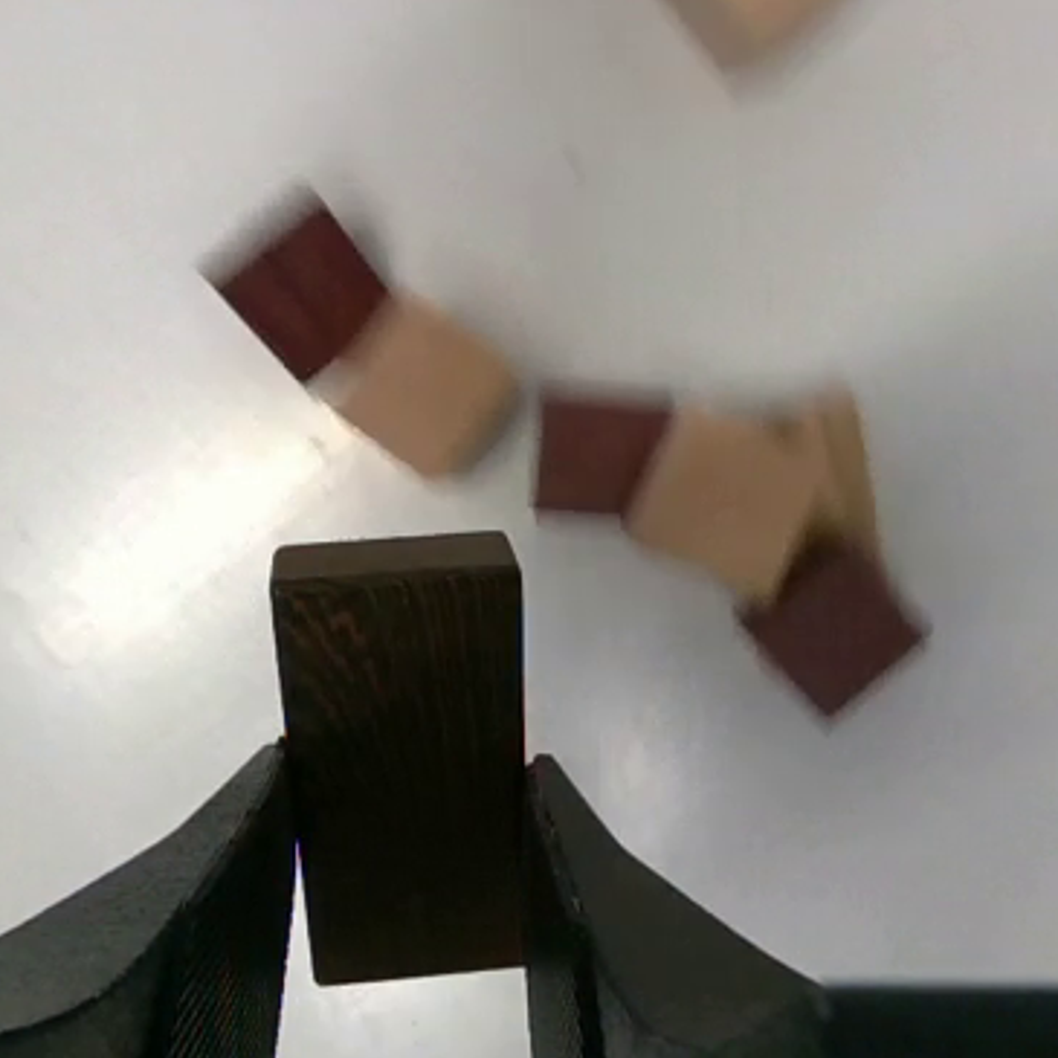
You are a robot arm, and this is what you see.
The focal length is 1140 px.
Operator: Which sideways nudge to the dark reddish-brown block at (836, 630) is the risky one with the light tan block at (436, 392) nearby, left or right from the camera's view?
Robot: left
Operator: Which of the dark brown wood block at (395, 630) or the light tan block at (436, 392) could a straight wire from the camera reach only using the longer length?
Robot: the light tan block
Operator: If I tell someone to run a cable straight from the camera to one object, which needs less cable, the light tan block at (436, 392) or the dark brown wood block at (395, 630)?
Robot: the dark brown wood block
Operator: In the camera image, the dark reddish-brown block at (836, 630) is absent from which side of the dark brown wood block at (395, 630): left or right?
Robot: left
